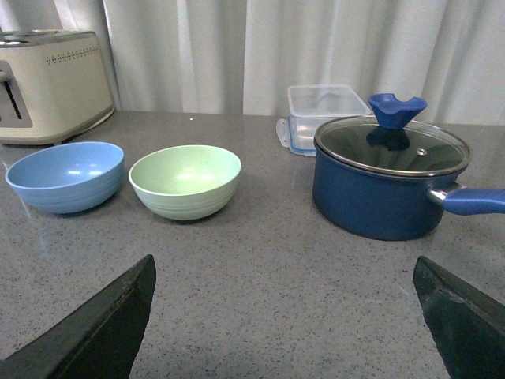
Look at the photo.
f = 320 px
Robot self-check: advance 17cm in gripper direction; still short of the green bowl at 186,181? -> yes
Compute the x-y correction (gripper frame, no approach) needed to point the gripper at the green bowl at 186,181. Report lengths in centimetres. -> 9.9 to the left, 13.0 down
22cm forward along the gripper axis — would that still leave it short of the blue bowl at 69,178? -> yes
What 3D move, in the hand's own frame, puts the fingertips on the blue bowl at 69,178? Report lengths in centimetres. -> 26.4 to the left, 12.8 down, 30.8 forward
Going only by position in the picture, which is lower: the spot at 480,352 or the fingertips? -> the spot at 480,352
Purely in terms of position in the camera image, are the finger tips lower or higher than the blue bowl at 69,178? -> lower
